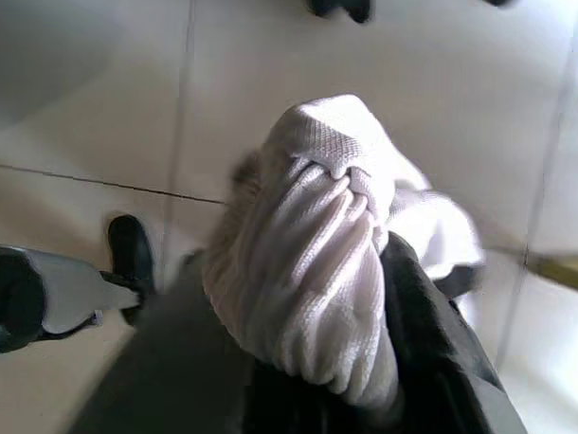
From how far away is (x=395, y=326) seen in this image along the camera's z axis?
63 millimetres

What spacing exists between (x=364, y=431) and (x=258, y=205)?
0.040 metres

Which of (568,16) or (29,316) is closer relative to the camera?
(29,316)

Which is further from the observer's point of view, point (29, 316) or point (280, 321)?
point (29, 316)

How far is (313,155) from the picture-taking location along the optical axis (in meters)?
0.068

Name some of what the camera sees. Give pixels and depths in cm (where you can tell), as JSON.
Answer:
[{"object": "tiled floor", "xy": [96, 105]}, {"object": "bunched white cloth", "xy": [315, 248], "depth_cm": 6.0}]

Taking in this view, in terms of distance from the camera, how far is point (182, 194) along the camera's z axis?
612 mm

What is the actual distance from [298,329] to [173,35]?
24.93 inches

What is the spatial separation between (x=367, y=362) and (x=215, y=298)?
0.027m

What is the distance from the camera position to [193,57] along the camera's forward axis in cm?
58.2

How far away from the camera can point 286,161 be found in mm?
68

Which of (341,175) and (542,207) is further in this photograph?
(542,207)

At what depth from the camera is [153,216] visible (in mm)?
626

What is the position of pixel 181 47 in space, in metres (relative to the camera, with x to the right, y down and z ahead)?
(-0.168, -0.264, 0.584)

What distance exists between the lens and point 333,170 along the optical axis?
6.6 centimetres

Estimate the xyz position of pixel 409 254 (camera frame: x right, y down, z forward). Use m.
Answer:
(0.026, 0.008, 0.080)

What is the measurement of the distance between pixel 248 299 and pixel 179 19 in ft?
2.066

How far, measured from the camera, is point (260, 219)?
0.064 m
